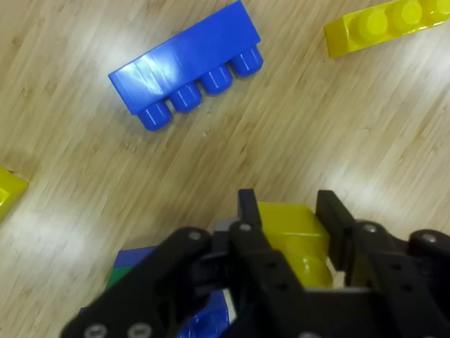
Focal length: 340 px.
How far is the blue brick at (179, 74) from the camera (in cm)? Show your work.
Physical size ≈ 12.5 cm
Endpoints: (126, 106), (256, 30)
Apparent size = √((256 − 126)² + (106 − 30)²) = 151 px
Depth = focal length × physical size ÷ apparent size = 340 × 12.5 ÷ 151 = 28.1 cm
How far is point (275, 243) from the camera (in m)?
0.15
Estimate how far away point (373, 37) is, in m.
0.28
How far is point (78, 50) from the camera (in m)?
0.30
